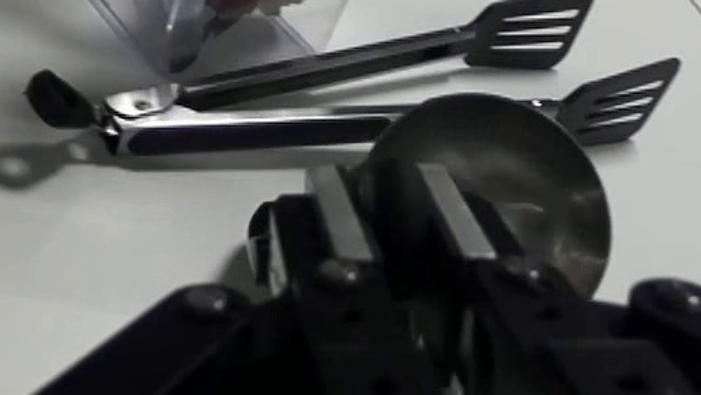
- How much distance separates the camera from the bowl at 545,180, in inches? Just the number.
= 13.4
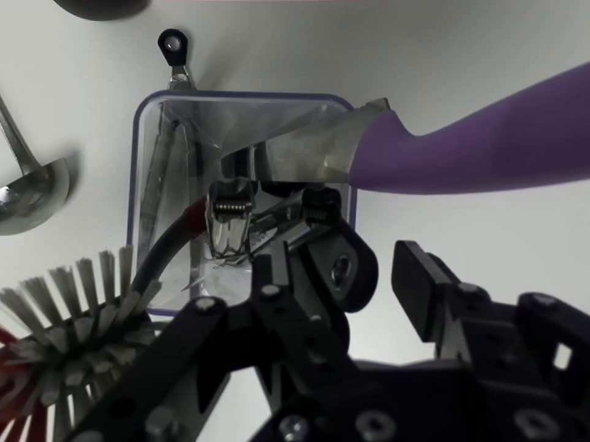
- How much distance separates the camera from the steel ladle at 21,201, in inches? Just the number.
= 11.7
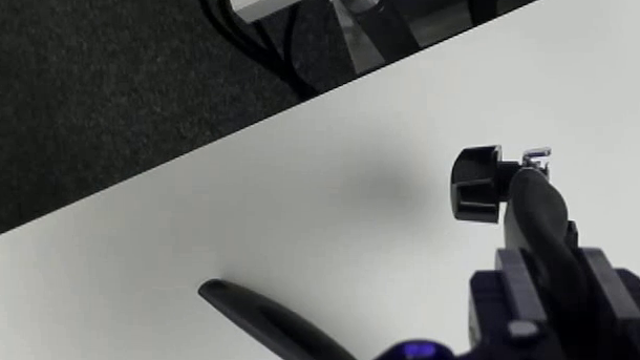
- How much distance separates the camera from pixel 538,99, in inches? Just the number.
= 18.7
